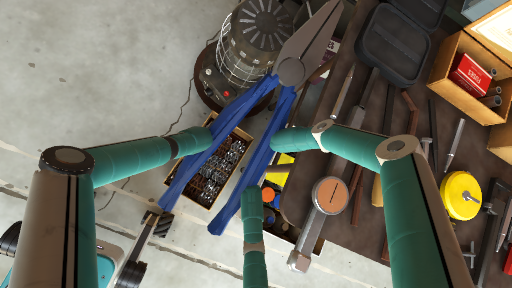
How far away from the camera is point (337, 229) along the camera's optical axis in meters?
0.523

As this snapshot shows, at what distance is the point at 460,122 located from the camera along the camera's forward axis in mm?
630

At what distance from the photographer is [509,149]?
0.619 metres

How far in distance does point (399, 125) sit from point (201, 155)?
0.560 m

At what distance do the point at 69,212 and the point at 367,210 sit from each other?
57.1cm

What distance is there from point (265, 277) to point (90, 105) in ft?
3.874

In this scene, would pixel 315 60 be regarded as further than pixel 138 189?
No

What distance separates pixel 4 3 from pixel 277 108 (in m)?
1.439

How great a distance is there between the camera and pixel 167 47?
3.891 feet

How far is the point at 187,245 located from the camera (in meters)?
1.117

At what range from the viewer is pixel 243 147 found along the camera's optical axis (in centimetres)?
106.6

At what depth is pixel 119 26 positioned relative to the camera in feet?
3.741

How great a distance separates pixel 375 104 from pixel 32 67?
1262mm

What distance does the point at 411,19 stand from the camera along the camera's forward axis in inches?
24.11

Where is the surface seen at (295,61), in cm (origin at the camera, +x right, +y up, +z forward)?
(2.3, 4.8, 15.2)

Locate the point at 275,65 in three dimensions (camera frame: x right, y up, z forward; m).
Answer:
(0.012, 0.046, 0.154)

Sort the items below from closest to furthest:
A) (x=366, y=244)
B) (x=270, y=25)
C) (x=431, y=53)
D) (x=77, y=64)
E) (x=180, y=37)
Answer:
(x=366, y=244) < (x=431, y=53) < (x=270, y=25) < (x=77, y=64) < (x=180, y=37)

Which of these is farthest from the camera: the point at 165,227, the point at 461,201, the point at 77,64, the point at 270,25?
the point at 77,64

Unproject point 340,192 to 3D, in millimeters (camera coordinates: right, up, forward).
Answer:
(160, -92, 492)

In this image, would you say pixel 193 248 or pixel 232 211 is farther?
pixel 193 248

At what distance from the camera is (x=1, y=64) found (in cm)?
100.9

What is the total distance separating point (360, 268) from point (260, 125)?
0.889 metres

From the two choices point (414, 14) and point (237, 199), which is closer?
point (237, 199)
